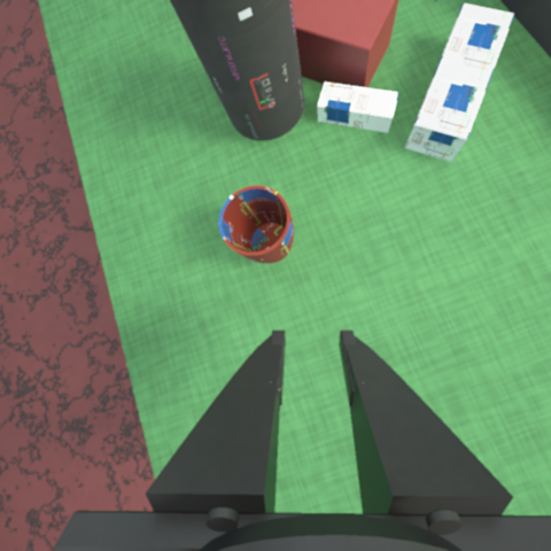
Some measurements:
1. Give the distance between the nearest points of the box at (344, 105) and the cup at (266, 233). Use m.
0.090
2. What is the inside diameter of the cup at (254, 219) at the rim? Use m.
0.042
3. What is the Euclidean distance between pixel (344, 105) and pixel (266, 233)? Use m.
0.116
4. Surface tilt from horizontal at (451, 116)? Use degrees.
0
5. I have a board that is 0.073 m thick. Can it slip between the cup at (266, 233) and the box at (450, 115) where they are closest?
Yes
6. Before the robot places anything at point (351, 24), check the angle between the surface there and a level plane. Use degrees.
0
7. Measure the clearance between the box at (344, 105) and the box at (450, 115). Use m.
0.017
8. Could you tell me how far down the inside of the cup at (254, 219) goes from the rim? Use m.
0.051
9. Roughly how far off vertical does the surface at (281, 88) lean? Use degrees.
0
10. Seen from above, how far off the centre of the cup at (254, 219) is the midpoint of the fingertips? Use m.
0.080
